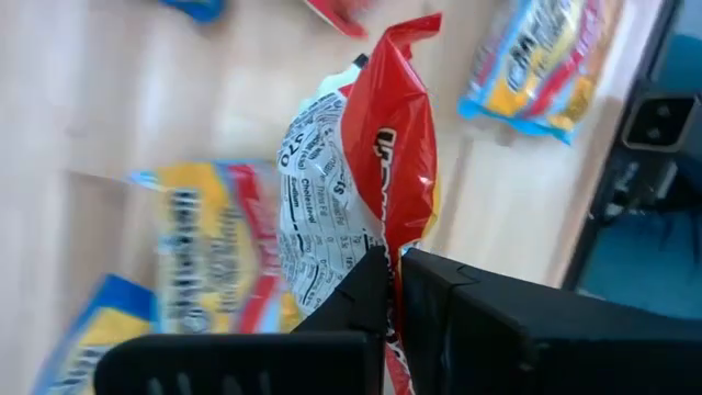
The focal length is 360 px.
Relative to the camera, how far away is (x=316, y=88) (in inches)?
9.55

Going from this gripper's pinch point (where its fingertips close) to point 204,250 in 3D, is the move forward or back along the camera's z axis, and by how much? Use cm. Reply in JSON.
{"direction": "forward", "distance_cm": 8.6}

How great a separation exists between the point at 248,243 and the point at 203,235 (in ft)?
0.083

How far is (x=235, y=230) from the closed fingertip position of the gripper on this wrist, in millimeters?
121

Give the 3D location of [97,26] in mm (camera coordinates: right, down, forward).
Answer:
(-151, -102, 206)

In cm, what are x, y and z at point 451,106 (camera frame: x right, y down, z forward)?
(7.4, -7.2, 27.0)

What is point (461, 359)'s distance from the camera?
5.2 centimetres

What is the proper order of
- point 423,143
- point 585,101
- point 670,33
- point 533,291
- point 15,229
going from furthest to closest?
1. point 670,33
2. point 585,101
3. point 15,229
4. point 423,143
5. point 533,291

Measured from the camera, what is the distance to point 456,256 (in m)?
0.296

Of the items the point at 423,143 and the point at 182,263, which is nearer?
the point at 423,143

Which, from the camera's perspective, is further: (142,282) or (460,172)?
(460,172)

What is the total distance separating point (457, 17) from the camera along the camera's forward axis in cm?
25.7

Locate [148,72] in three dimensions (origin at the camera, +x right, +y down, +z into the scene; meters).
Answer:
(-0.127, -0.079, 0.217)

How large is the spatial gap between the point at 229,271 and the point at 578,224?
0.301 meters

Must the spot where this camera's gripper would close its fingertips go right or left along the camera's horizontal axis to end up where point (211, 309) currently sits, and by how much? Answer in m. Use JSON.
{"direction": "left", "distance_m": 0.093}

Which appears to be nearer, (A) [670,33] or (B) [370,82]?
(B) [370,82]

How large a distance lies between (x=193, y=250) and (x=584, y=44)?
281mm

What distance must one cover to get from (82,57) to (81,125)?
0.040 metres

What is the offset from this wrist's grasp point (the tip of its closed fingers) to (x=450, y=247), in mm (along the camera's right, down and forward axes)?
(69, 19, 184)

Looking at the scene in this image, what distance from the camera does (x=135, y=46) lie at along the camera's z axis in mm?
212

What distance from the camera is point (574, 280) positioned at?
0.333 metres

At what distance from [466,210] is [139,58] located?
0.253 meters

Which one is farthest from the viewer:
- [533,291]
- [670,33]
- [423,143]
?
[670,33]

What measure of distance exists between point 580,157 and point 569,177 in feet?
0.064

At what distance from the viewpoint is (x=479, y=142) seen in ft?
0.922

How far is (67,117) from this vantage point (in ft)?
0.693

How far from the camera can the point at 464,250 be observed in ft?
0.975
